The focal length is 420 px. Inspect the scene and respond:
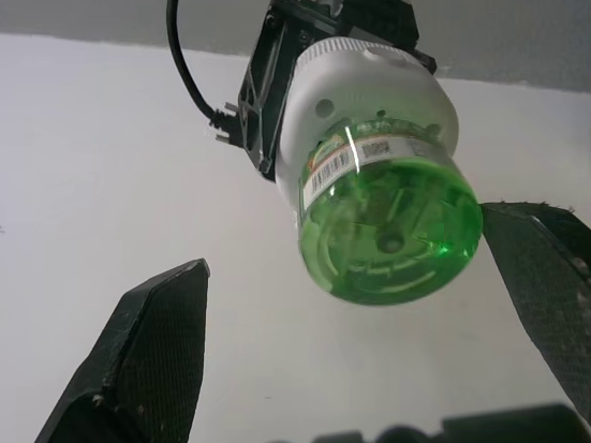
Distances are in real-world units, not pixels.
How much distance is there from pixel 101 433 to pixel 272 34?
13.8cm

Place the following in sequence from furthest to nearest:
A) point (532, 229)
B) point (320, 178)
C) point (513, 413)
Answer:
1. point (320, 178)
2. point (532, 229)
3. point (513, 413)

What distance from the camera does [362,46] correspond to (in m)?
0.121

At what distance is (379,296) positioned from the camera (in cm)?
11.6

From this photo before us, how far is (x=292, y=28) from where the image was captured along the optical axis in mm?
152

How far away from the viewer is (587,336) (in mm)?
65

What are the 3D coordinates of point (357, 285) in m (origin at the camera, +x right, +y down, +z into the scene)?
(0.017, 0.017, 0.114)

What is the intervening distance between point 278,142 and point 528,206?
78mm

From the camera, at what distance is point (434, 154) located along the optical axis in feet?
0.332

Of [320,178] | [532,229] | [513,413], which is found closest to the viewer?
[513,413]

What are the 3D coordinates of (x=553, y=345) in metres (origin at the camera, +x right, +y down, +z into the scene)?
(0.047, 0.023, 0.075)

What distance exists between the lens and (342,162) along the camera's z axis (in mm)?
104

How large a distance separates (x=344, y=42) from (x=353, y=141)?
0.035 m

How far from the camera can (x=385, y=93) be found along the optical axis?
0.379 feet

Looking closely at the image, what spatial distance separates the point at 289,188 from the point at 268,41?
0.062 metres

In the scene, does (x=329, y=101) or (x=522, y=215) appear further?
(x=329, y=101)

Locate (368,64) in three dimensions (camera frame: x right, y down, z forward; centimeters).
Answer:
(2.0, -4.3, 11.5)

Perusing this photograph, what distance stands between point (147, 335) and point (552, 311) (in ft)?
0.235

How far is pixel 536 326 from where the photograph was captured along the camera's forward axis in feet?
0.265

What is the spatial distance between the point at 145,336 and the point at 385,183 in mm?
61

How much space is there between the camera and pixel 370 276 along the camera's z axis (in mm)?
113

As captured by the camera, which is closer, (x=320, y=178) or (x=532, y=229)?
(x=532, y=229)
